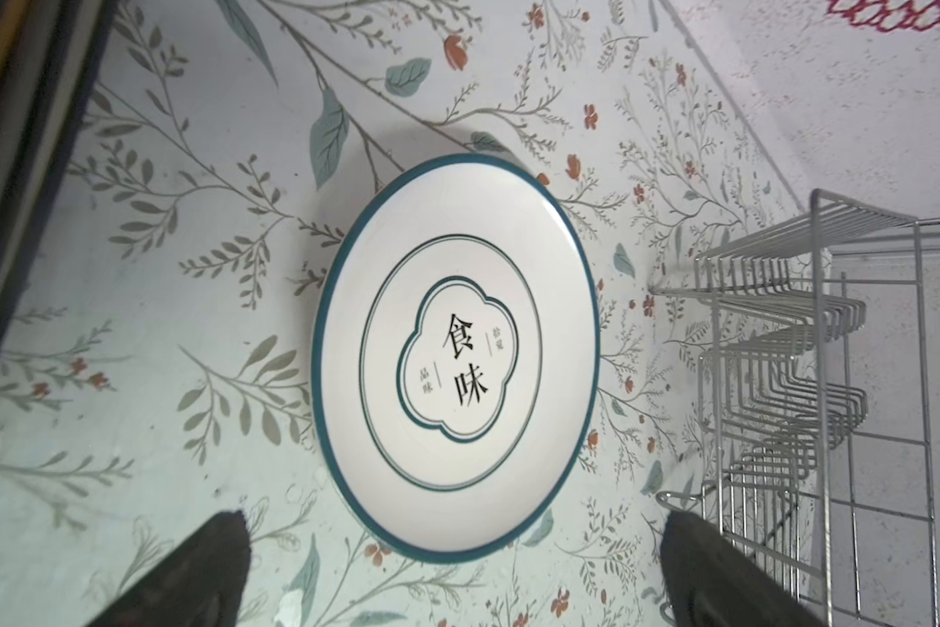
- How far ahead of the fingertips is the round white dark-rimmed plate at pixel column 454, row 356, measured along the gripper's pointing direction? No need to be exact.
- approximately 13 cm
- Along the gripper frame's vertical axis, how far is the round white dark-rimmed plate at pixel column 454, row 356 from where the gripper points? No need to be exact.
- down: 5 cm
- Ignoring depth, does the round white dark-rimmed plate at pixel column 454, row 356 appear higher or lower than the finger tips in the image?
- higher
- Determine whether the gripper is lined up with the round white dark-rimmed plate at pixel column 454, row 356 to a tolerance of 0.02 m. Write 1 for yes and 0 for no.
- 0
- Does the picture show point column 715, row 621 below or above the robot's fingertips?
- below
